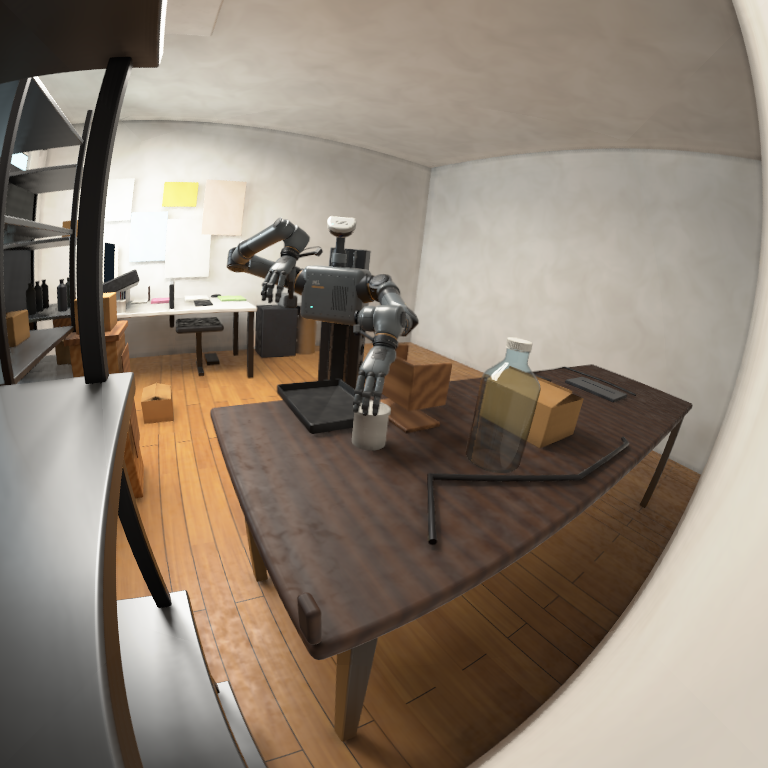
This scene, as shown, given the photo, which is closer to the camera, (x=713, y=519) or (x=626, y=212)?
(x=713, y=519)

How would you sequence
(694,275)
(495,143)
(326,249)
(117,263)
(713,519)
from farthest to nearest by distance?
(326,249)
(495,143)
(117,263)
(694,275)
(713,519)

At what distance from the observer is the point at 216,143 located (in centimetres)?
328.1

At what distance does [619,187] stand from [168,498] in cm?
447.1

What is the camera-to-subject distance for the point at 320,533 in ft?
1.922

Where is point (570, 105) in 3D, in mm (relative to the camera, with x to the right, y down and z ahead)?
(1564, -2336, 2080)

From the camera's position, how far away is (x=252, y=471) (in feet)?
2.404

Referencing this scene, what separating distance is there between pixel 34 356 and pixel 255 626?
1224 millimetres

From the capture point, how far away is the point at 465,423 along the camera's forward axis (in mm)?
1108

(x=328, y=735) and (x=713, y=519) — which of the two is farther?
(x=328, y=735)

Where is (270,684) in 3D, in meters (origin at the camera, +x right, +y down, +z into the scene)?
(-0.363, 0.960, 0.823)

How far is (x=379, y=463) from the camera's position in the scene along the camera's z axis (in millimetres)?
835

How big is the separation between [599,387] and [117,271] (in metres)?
4.633

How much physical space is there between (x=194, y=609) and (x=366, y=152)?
5.276 metres

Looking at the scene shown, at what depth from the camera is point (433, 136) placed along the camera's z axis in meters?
3.557

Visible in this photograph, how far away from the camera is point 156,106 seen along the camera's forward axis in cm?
241.5

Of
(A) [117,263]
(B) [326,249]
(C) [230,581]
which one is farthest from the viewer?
(B) [326,249]

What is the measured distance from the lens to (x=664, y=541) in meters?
1.547

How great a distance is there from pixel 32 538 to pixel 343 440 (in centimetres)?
80.8

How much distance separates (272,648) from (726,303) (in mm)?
3815

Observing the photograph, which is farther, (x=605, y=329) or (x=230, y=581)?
(x=605, y=329)

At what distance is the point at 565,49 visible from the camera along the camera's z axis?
136.0cm

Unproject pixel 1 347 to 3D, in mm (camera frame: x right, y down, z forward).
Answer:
(-997, -95, 547)
